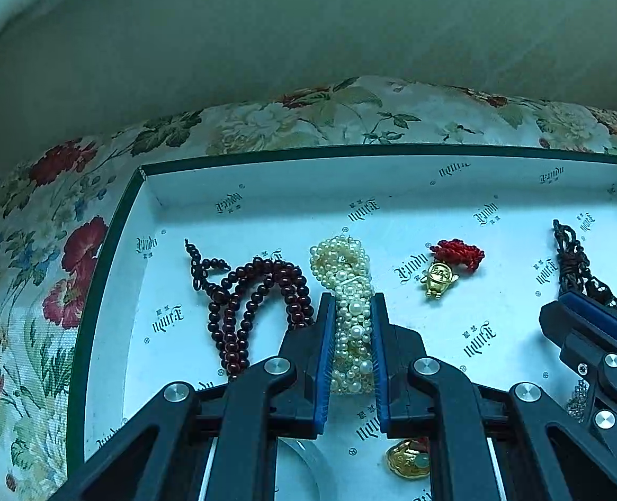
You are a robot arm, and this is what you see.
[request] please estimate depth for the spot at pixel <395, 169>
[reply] 0.162m
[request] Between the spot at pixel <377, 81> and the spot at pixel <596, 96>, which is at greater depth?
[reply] The spot at pixel <596, 96>
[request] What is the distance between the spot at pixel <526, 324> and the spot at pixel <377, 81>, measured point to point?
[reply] 0.228m
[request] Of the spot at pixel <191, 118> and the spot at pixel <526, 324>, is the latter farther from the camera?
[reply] No
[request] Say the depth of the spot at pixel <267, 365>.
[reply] 0.083m
